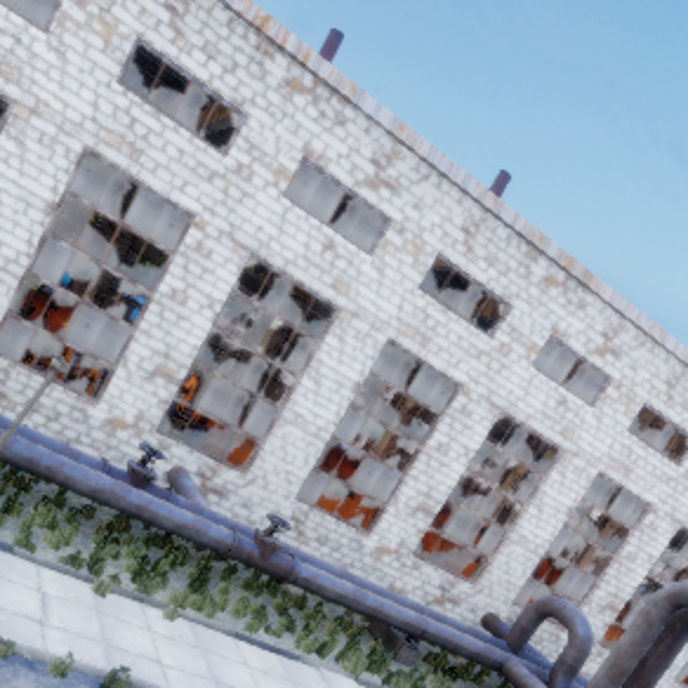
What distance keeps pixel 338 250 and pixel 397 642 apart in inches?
394

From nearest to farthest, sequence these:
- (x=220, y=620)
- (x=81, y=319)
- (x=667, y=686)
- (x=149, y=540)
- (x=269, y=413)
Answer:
(x=220, y=620) → (x=149, y=540) → (x=667, y=686) → (x=81, y=319) → (x=269, y=413)

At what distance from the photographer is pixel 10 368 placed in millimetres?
17361

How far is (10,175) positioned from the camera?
16.9 m

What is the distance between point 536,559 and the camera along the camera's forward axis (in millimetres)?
24784

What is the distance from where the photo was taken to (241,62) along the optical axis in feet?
60.9

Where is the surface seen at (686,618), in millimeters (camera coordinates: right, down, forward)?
(7765, 6351, 17413)

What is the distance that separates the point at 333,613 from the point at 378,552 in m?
3.80

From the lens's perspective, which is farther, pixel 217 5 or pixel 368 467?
pixel 368 467

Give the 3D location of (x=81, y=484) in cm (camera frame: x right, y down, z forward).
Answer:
(-515, 273, 1403)

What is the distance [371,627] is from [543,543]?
8.11 meters

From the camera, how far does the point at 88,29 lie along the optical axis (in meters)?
17.1

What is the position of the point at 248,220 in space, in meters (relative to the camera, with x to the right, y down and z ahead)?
(-2.42, -2.84, 19.17)

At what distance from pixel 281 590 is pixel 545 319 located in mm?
10977

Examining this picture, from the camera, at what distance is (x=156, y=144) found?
18.0 m

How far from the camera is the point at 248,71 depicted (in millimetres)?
18656

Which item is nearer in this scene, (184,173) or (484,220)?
(184,173)

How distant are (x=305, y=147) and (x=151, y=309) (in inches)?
210

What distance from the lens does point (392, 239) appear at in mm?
20788

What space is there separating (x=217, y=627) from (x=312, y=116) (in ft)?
40.1

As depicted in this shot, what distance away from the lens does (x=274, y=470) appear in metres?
20.5

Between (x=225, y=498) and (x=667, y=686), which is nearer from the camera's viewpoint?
(x=225, y=498)

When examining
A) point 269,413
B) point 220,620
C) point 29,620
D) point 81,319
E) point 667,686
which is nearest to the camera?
point 29,620
